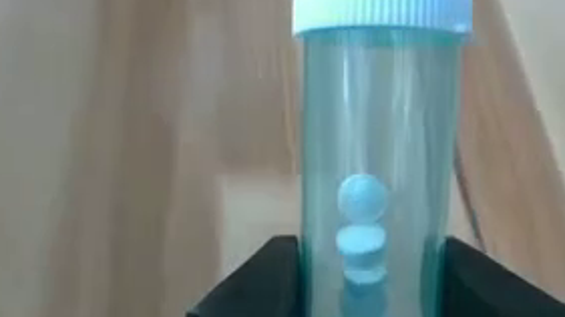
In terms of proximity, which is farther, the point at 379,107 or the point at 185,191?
the point at 185,191

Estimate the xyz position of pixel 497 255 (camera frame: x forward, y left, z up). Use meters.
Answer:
(0.223, -0.075, -0.034)

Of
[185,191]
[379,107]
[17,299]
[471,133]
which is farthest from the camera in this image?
[471,133]

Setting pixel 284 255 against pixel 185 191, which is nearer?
pixel 284 255

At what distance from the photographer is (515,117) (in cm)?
26.0

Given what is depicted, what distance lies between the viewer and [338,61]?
0.091 metres

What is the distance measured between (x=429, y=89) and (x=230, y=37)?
18.8 cm

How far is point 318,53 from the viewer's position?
0.093 metres

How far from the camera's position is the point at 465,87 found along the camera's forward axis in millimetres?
267

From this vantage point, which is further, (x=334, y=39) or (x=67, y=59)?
(x=67, y=59)

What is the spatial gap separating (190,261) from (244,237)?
0.064ft

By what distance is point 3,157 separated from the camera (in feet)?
0.741

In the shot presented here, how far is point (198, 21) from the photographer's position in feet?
0.894

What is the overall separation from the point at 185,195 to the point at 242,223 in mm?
22

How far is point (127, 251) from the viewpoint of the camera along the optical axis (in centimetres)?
21.0

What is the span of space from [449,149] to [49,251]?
5.98 inches

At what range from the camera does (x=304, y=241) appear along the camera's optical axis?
9.7 cm

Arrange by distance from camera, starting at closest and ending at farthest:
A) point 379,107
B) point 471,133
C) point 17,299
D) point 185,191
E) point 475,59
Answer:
point 379,107
point 17,299
point 185,191
point 471,133
point 475,59

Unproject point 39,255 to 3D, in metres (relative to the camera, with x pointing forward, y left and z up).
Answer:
(0.207, 0.076, -0.030)

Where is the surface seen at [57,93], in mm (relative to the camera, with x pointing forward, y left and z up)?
(244, 82, 24)

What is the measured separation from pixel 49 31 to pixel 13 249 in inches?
3.77

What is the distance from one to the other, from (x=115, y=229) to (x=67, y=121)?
1.90 inches

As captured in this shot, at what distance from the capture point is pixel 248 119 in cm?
24.6
